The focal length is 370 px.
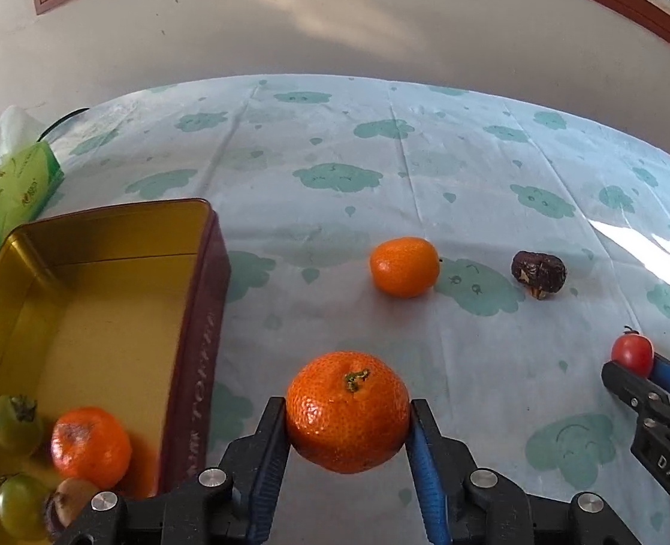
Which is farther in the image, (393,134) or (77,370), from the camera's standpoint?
(393,134)

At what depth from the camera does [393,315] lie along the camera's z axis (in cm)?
21.2

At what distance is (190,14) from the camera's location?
55.0 cm

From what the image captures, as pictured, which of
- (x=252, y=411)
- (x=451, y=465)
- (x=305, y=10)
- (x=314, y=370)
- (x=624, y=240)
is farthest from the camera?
(x=305, y=10)

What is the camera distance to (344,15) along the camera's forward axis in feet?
1.83

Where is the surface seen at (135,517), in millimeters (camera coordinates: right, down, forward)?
(-45, 53, 60)

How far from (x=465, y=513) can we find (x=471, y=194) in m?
0.27

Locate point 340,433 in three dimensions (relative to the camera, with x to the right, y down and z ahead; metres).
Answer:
(0.001, 0.043, 0.093)

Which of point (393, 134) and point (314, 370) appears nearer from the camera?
point (314, 370)

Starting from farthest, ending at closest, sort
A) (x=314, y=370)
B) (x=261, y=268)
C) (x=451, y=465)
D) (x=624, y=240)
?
(x=624, y=240)
(x=261, y=268)
(x=314, y=370)
(x=451, y=465)

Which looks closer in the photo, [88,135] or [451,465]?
[451,465]

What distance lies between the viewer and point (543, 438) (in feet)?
0.53

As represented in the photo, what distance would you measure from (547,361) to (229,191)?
26.2cm

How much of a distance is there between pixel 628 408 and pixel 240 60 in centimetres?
77.8

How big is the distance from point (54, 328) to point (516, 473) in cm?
29.7

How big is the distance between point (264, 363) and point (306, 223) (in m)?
0.11

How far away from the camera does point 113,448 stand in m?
0.13

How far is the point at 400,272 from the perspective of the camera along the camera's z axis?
20.2 centimetres

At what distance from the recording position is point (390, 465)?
15.5 cm

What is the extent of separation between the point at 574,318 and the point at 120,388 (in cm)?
29.1

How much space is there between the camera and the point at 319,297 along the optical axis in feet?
0.72

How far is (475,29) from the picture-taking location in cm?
54.7

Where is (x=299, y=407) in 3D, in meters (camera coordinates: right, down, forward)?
(-0.010, 0.038, 0.100)
